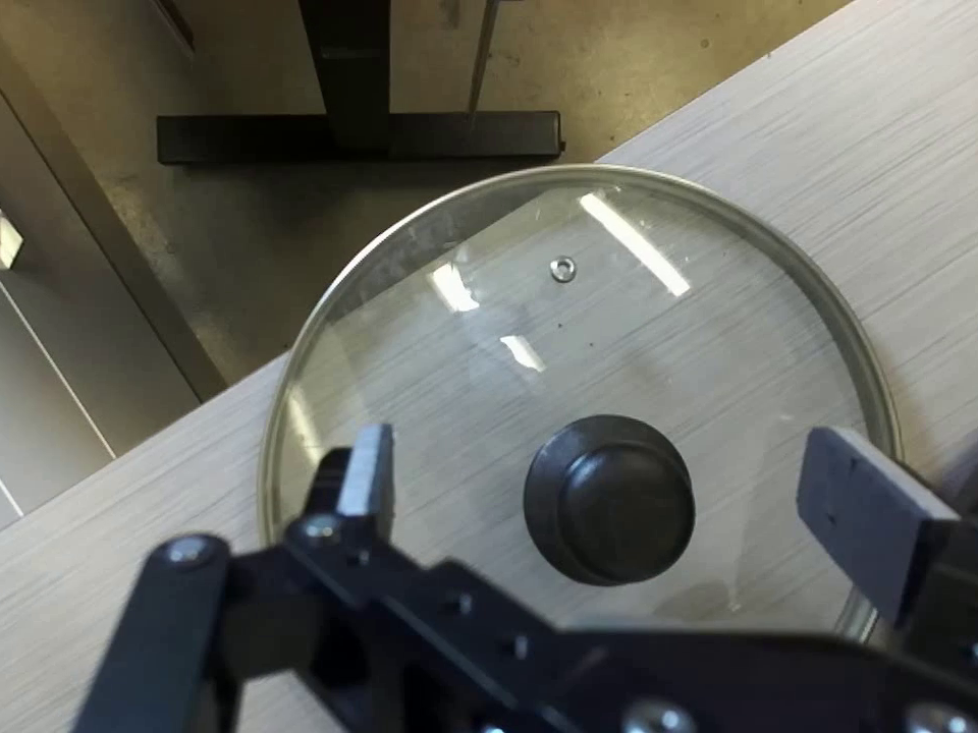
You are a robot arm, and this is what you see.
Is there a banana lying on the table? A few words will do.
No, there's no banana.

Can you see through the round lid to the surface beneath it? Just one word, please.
Yes

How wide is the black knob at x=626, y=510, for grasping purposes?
5.8 cm.

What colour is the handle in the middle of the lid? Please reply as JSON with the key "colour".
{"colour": "black"}

